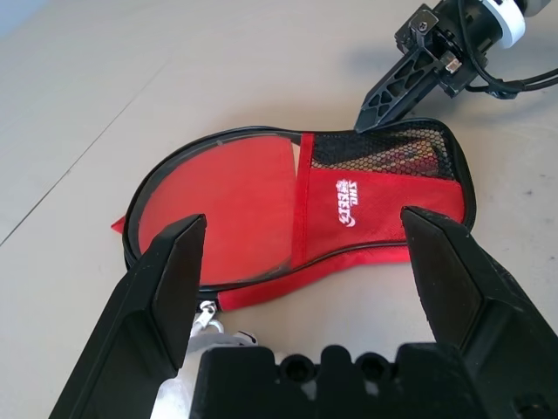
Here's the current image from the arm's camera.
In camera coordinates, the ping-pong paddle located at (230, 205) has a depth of 285 millimetres.
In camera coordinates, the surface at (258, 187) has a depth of 288 millimetres.
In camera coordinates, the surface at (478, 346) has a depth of 80 millimetres.
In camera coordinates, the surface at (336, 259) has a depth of 232 millimetres.
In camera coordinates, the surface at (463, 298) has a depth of 82 millimetres.
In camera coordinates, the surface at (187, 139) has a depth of 363 millimetres.
